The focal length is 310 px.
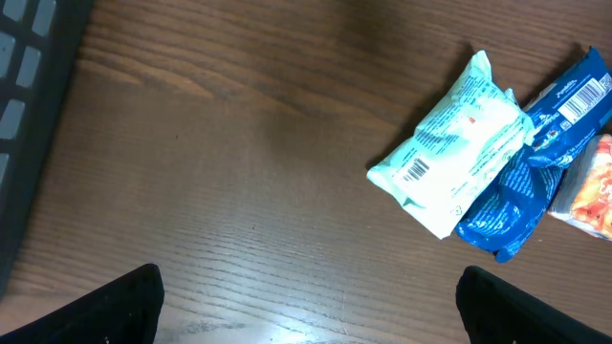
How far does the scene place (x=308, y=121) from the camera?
10.35 inches

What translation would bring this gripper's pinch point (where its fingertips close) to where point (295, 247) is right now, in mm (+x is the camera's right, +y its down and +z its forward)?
(-10, 30, 167)

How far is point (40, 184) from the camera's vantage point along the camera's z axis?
0.827ft

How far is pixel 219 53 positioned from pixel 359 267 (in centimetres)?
21.5

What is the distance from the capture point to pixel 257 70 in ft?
0.86

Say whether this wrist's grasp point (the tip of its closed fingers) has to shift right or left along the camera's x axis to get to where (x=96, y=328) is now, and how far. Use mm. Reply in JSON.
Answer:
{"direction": "left", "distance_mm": 47}

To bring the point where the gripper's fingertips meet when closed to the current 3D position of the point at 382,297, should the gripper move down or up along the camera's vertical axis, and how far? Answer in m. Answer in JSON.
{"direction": "down", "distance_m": 0.074}

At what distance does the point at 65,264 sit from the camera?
0.829 feet

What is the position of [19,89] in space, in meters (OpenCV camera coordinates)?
(-0.188, -0.054, 0.200)

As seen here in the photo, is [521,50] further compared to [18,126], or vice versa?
[521,50]

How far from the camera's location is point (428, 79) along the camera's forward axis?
0.27 metres

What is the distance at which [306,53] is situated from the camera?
0.26 metres

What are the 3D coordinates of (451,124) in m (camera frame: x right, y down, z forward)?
(0.109, -0.036, 0.235)

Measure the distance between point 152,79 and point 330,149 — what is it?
159mm

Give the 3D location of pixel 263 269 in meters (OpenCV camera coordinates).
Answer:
(-0.038, 0.082, 0.261)

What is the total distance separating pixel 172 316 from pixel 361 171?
0.20 metres

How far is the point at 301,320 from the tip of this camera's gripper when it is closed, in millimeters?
190

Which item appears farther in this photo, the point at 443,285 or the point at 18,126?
the point at 443,285

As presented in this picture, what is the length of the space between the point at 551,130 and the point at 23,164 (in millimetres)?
399

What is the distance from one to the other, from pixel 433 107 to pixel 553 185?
4.35 inches

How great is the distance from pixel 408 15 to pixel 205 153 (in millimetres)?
210

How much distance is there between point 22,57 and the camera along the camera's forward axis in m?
0.20

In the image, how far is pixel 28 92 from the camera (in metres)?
0.21

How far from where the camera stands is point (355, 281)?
26.4 cm
